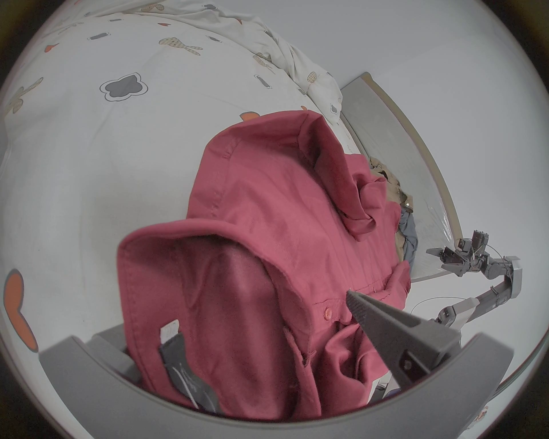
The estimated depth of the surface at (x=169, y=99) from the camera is 4 inches.
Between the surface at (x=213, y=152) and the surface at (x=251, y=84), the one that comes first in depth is the surface at (x=213, y=152).
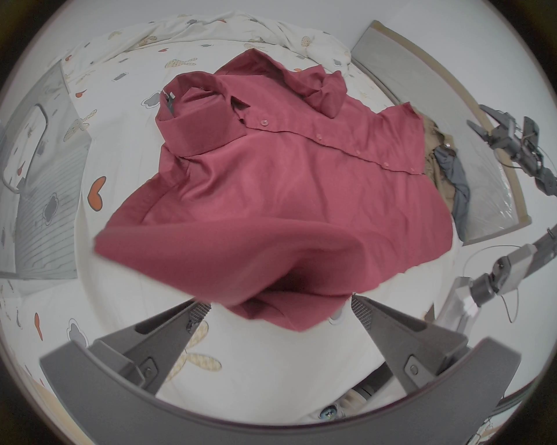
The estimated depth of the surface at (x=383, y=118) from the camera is 13 inches.
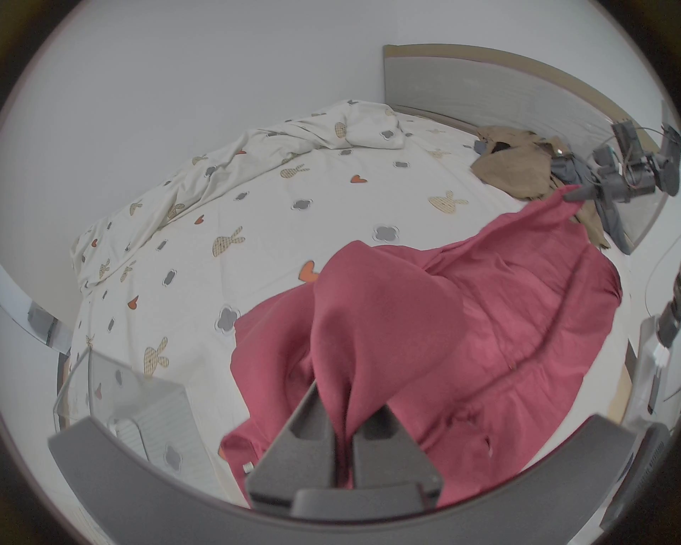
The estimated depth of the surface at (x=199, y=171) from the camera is 18 inches.
